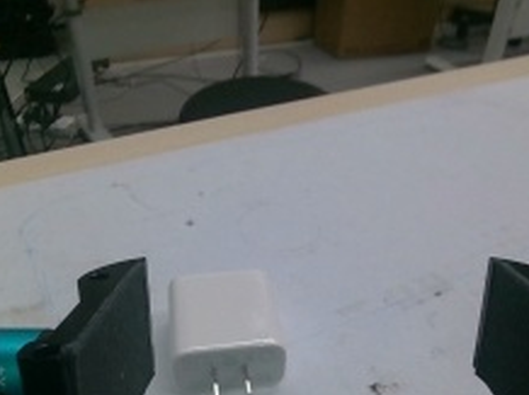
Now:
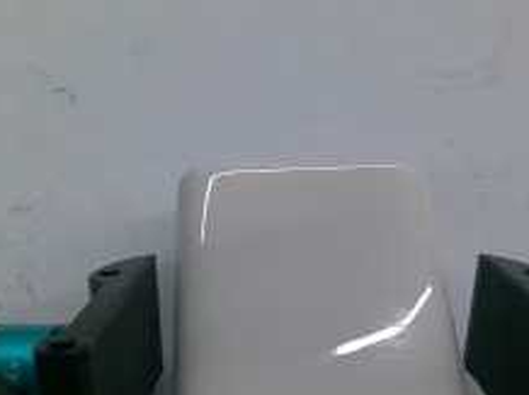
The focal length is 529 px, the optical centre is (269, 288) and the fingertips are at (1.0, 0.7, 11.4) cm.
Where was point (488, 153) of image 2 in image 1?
[310, 278]
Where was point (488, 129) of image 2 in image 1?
[310, 269]
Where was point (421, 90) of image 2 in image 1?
[279, 257]
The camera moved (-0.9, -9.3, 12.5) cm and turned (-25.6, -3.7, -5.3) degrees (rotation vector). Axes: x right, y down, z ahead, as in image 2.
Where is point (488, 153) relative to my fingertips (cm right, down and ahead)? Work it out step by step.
Match in image 1: (310, 278)
Lens distortion: small
With the camera's turn undone = (310, 278) rotated by (25.6, 3.7, 5.3) degrees = (365, 28)
Parallax in y = 28 - 153 = -125 px
Pixels from centre = 28 - 288 = -260 px
Depth = (focal length · move down - pixels from centre · move ahead) / parallax = (529 · (-9.3) - (-260) · 12.5) / (-125) = (-4919.7 - (-3250)) / (-125) = -1669.7 / (-125) = 13.4 cm
Right of the camera = (x - centre x) · depth / focal length = (488 - 269) · 13.4 / 529 = 5.5 cm
Down from the camera = (y - centre y) · depth / focal length = (153 - 288) · 13.4 / 529 = -3.4 cm
Offset = (right, down, depth) - fingertips = (5.5, -3.4, 13.4) - (1.0, 0.7, 11.4) = (4.5, -4.1, 2.0) cm
Between the fingers? no
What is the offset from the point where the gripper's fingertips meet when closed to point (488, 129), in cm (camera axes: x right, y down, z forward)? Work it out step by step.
Match in image 1: (310, 269)
Lens distortion: small
With the camera's turn undone = (310, 269) rotated by (25.6, 3.7, 5.3) degrees = (366, 16)
Parallax in x = 366 - 488 = -122 px
Pixels from centre = 366 - 269 = 97 px
Depth = (focal length · move right - pixels from centre · move ahead) / parallax = (529 · (-0.9) - 97 · 12.5) / (-122) = (-476.1 - 1212.5) / (-122) = -1688.6 / (-122) = 13.8 cm
Right of the camera = (x - centre x) · depth / focal length = (488 - 269) · 13.8 / 529 = 5.7 cm
Down from the camera = (y - centre y) · depth / focal length = (129 - 288) · 13.8 / 529 = -4.1 cm
Offset = (right, down, depth) - fingertips = (5.7, -4.1, 13.8) - (1.0, 0.7, 11.4) = (4.7, -4.8, 2.4) cm
Between the fingers? no
